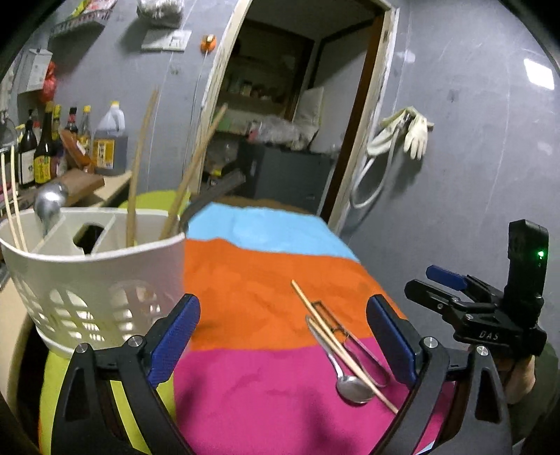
**Question:** Determine the distance from the surface at (320,84) to the surface at (203,250). [metres]
**Answer:** 1.82

**Question:** From where this photo was taken, how far away is the surface at (320,84) in metres?
**Answer:** 1.49

**Question:** Need depth of the surface at (317,132) from the camera. [metres]
**Answer:** 1.53

**Question:** How far into the scene is the surface at (306,190), counting from the camera in metres?
**Answer:** 1.36

